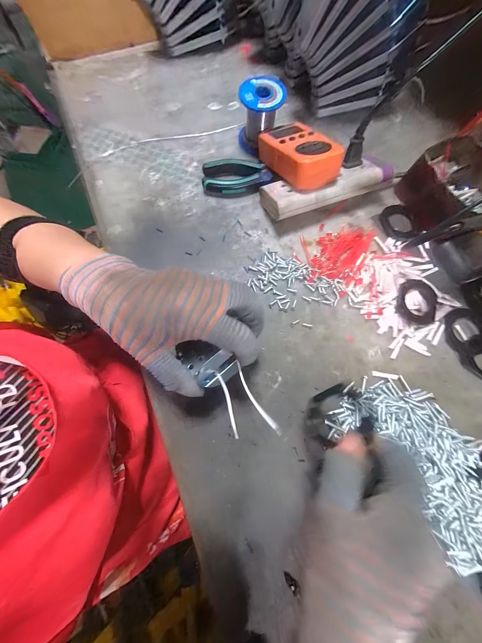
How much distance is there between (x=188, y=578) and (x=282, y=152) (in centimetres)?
121.0

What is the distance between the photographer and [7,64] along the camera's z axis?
132.9 cm

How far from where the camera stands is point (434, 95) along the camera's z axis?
0.36 meters

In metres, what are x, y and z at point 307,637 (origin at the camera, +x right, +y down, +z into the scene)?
(0.035, 0.167, 0.117)

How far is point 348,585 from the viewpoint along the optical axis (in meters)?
0.12

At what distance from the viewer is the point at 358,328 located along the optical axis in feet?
0.91

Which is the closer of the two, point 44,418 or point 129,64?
point 44,418

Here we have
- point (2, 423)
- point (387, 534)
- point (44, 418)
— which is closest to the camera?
point (387, 534)

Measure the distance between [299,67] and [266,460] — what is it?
593mm

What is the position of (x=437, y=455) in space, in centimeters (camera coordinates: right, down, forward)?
(20.4, 13.8, 22.8)

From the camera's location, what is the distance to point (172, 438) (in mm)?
239

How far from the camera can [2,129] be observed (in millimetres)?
1310

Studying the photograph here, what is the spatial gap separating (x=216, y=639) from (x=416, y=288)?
1.06m

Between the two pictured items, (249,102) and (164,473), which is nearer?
(249,102)

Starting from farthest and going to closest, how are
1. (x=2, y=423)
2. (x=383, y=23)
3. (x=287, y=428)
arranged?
(x=383, y=23)
(x=287, y=428)
(x=2, y=423)

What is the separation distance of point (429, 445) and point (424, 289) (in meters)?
0.18

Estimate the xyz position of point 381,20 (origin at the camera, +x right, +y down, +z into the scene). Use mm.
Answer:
(175, -376, 275)

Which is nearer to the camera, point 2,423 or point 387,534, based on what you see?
point 387,534

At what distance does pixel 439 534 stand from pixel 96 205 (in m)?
0.56

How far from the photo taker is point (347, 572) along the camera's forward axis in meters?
0.12

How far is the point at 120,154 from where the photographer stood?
0.34 meters

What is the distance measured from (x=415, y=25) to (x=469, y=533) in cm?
59.3

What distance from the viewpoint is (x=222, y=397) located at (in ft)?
0.83
